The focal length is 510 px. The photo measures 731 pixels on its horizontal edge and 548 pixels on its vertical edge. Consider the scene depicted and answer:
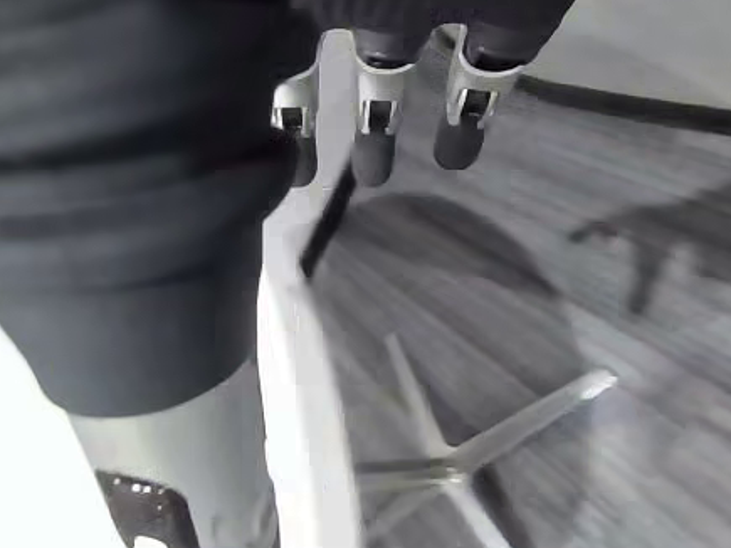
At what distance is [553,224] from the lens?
0.72 m

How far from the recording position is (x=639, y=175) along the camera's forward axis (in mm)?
669

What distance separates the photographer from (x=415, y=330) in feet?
2.69

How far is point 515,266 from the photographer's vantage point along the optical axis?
74.3 centimetres

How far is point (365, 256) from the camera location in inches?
36.34

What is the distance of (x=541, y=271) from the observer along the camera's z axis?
717 mm

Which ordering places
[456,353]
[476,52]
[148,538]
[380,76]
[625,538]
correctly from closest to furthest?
[148,538] → [476,52] → [380,76] → [625,538] → [456,353]

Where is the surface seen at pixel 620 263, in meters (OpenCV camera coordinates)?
(0.309, -0.014, 0.660)

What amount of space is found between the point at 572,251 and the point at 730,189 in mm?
173

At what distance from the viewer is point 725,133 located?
62.0 cm

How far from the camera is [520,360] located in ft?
2.32

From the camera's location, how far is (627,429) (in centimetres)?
61.8

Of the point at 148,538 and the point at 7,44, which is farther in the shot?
the point at 148,538

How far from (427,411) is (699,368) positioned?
0.34 metres

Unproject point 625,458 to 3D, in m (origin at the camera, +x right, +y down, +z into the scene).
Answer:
(0.291, 0.208, 0.612)

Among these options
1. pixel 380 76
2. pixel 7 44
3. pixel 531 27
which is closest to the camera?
pixel 7 44

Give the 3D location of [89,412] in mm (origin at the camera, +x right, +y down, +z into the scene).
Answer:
(-29, 14, 50)

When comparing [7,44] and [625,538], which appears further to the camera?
[625,538]

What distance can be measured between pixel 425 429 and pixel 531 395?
0.16 m

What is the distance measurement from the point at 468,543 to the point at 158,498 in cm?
73.9

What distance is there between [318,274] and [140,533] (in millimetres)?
942
